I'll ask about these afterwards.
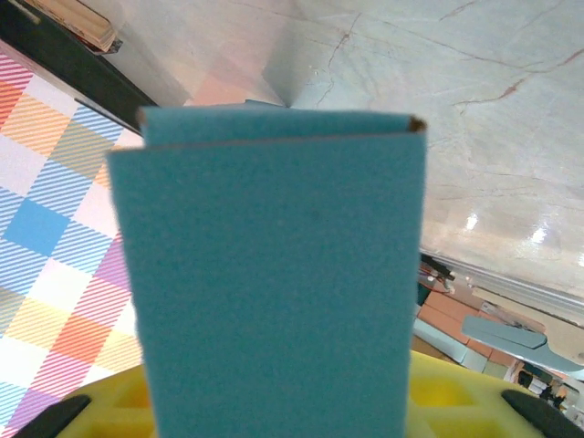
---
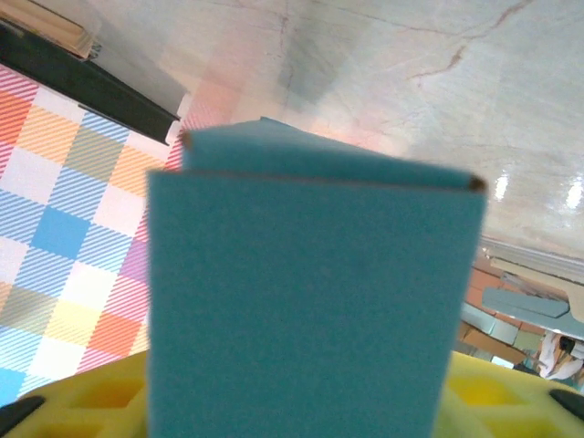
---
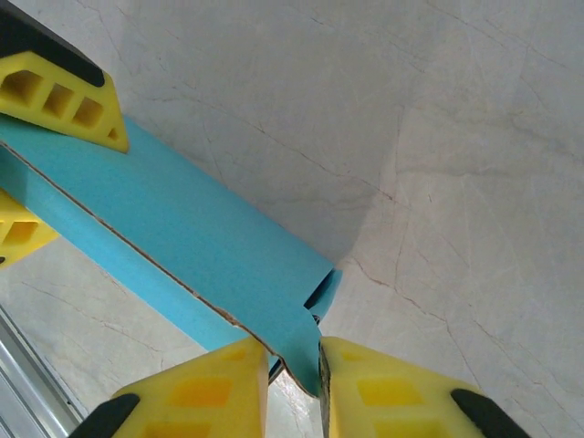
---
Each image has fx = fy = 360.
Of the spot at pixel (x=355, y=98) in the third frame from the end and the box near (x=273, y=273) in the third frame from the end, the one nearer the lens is the box near (x=273, y=273) in the third frame from the end.
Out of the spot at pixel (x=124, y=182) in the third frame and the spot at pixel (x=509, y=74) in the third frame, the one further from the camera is the spot at pixel (x=509, y=74) in the third frame.
